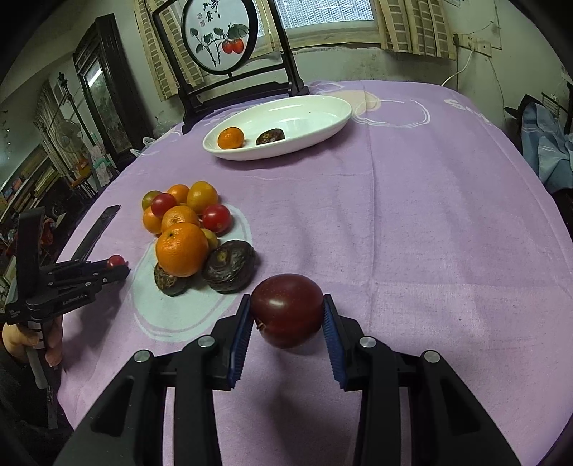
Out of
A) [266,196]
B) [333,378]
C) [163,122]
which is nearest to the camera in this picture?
[333,378]

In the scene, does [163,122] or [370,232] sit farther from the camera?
[163,122]

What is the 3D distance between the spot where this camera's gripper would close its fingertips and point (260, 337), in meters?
0.04

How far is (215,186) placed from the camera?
278 millimetres

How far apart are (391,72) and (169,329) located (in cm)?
121.8

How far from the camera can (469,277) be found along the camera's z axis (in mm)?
118

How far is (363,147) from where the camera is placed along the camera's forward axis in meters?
0.26

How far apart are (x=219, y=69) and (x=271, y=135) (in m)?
0.41

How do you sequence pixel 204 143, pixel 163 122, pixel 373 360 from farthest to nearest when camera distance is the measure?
1. pixel 163 122
2. pixel 204 143
3. pixel 373 360

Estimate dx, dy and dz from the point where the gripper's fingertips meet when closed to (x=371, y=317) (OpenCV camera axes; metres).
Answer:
(0.053, 0.010, 0.001)

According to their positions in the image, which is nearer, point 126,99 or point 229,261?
point 229,261

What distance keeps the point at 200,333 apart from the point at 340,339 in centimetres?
12.0

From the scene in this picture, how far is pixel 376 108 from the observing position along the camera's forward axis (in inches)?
12.74

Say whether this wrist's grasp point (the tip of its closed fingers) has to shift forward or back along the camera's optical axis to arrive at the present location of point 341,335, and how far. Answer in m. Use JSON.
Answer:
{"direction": "back", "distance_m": 0.050}

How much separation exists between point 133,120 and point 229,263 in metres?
1.73

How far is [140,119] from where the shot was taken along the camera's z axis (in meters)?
1.19

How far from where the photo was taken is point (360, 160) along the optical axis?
0.24 m

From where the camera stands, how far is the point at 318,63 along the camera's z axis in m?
0.81

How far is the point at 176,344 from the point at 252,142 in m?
0.31

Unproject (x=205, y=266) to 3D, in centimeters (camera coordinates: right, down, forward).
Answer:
(-6.6, 1.7, 16.9)

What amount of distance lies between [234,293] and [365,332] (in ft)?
0.34

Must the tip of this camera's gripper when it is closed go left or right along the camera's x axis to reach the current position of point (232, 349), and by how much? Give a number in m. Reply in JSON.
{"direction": "left", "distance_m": 0.022}

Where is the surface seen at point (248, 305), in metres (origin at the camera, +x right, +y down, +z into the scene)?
(-0.019, 0.030, 0.105)

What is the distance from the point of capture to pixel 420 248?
148 mm

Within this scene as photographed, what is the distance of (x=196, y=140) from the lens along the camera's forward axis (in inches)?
17.15

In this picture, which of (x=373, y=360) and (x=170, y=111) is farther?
(x=170, y=111)

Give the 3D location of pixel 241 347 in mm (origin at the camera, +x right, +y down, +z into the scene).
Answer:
(-19, 41, 81)
